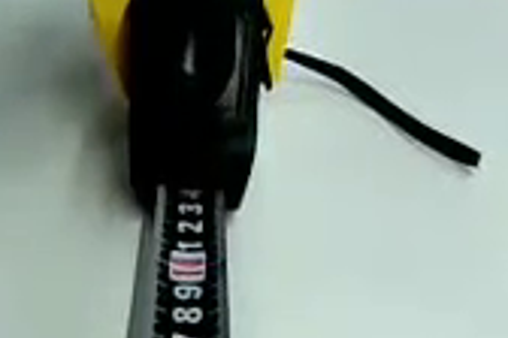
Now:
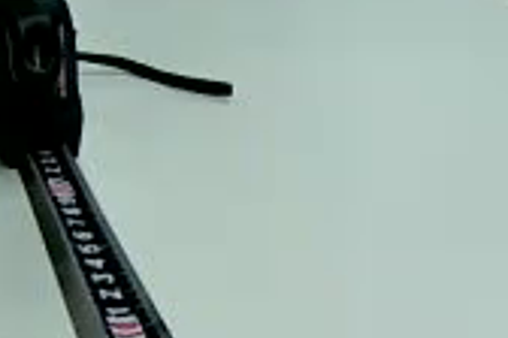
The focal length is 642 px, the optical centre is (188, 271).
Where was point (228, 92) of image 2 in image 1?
[465, 156]
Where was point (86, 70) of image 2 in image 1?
[298, 78]
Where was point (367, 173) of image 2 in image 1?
out of view
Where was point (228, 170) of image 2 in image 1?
[435, 287]
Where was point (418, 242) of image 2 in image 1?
out of view
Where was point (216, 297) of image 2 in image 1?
out of view
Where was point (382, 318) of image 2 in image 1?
out of view
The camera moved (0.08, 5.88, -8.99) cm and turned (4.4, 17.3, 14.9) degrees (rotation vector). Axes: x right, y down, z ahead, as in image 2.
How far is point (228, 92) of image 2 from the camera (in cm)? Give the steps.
Match in image 1: (465, 156)
Lens distortion: too large to triangulate
Depth by eye ≈ 38.5 cm
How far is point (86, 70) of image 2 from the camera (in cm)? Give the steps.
Match in image 1: (298, 78)
Lens distortion: too large to triangulate
Depth by eye ≈ 42.5 cm
